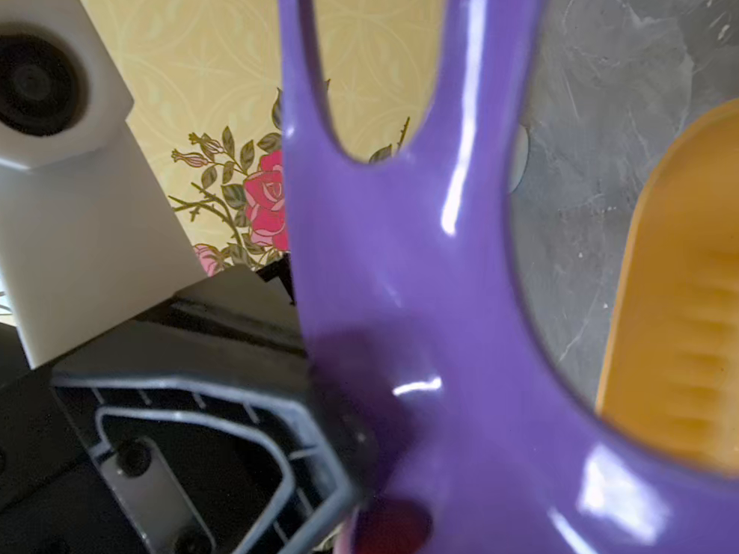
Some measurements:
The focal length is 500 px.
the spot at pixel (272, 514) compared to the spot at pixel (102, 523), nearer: the spot at pixel (272, 514)
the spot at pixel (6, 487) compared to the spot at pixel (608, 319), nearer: the spot at pixel (6, 487)
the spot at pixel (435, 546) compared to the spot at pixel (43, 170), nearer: the spot at pixel (435, 546)
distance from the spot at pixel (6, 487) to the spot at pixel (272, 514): 6.5 centimeters
